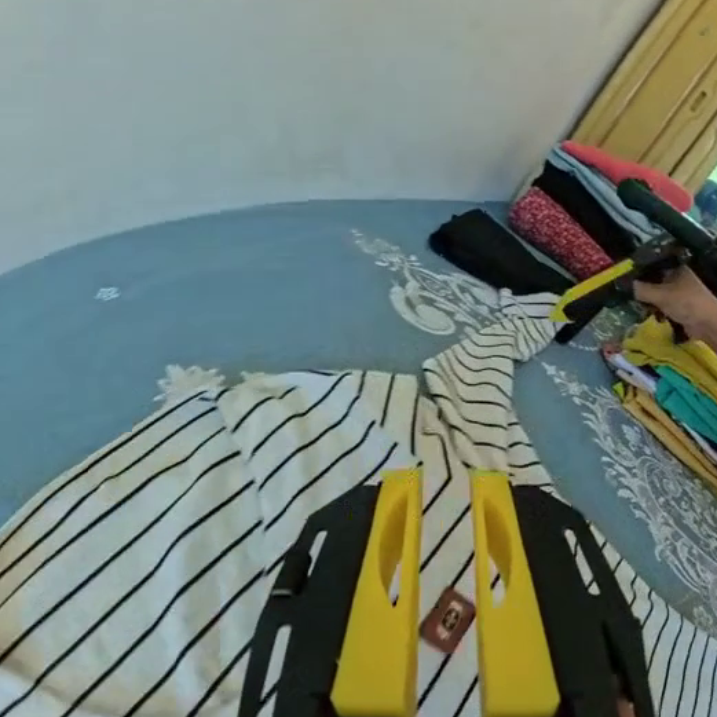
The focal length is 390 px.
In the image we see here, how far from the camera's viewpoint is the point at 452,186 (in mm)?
1133

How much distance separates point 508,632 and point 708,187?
5.764 feet

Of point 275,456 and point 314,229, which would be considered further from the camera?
point 314,229

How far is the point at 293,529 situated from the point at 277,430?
8.7 cm

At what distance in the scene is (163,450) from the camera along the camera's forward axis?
27.8cm

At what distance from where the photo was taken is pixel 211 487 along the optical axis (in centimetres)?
26.5

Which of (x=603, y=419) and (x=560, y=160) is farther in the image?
(x=560, y=160)

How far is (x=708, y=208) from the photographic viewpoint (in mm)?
1080

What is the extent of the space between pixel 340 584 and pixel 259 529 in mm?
199

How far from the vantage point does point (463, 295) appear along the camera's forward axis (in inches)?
25.67

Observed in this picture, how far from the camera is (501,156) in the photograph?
118.8 cm

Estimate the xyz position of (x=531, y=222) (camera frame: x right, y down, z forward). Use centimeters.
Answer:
(48.0, -43.3, 107.9)

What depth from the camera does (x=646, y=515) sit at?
368mm

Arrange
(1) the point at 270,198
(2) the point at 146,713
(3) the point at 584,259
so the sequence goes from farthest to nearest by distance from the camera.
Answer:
(3) the point at 584,259 > (1) the point at 270,198 > (2) the point at 146,713

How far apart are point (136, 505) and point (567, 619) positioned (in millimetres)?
274

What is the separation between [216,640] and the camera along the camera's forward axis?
18.5cm

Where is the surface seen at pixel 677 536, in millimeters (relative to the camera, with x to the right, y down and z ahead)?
(418, 205, 353)

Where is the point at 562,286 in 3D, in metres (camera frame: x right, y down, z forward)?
(0.437, -0.184, 0.802)

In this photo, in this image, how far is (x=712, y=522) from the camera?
15.50 inches

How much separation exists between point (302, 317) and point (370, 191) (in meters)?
0.569

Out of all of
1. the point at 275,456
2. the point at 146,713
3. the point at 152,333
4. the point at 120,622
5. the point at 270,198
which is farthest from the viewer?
the point at 270,198

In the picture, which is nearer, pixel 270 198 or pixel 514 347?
pixel 514 347

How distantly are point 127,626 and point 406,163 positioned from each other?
1012mm
